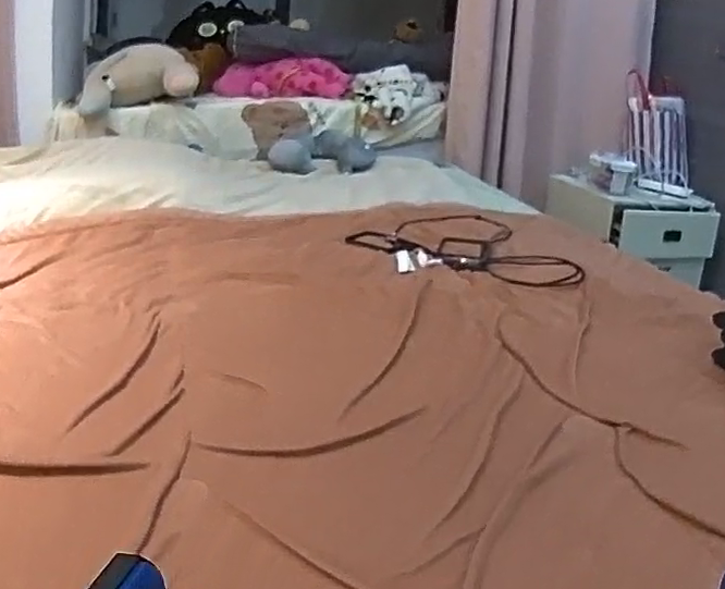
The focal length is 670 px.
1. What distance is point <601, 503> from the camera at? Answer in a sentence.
The photo places point <601, 503> at a depth of 0.50 m.
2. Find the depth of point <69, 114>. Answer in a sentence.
The photo places point <69, 114> at a depth of 1.69 m.
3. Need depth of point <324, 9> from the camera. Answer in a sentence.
The scene depth at point <324, 9> is 2.59 m.
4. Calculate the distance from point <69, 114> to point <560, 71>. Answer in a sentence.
Measured in 3D, the distance from point <69, 114> to point <560, 71> is 1.42 m.
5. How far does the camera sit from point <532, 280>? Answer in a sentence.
The camera's distance to point <532, 280> comes out to 0.96 m.
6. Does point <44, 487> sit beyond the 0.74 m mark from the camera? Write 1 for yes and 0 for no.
0
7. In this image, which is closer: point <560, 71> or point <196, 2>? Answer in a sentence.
In this photo, of point <560, 71> and point <196, 2>, the one closer to the camera is point <560, 71>.
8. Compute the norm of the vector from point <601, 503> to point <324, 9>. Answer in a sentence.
The direct distance between point <601, 503> and point <324, 9> works out to 2.51 m.
